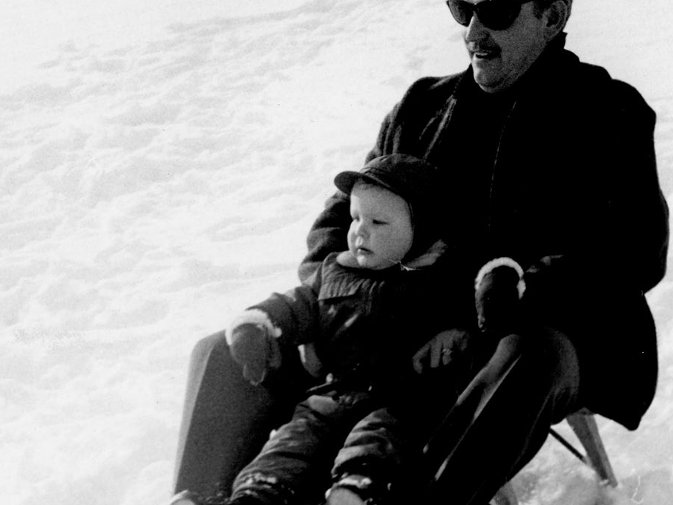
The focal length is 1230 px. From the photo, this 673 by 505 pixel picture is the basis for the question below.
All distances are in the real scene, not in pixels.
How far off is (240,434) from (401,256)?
0.50 m

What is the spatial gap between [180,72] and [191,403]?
4.66m

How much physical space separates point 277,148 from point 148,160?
615mm

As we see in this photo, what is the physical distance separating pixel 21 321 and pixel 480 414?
8.77ft

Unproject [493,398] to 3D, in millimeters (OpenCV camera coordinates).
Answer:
(291, 271, 2269)

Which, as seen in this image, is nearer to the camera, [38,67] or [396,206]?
[396,206]

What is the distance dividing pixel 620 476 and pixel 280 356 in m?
1.03

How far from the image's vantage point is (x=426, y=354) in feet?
7.93

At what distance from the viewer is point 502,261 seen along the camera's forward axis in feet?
7.81

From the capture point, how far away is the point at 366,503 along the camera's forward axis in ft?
7.08

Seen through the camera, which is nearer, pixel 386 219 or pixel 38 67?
pixel 386 219

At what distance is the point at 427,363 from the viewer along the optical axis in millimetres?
2409

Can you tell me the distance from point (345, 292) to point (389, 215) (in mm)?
185

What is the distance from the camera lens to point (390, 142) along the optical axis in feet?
9.57

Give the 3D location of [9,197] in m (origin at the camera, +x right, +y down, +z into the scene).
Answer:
(-1.49, -0.25, 5.67)

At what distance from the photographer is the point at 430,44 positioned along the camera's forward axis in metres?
6.96

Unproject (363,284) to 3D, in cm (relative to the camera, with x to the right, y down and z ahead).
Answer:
(6, 6, 252)

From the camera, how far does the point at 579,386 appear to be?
2466 mm

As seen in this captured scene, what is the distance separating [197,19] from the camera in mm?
7998

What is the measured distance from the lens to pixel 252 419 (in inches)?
101
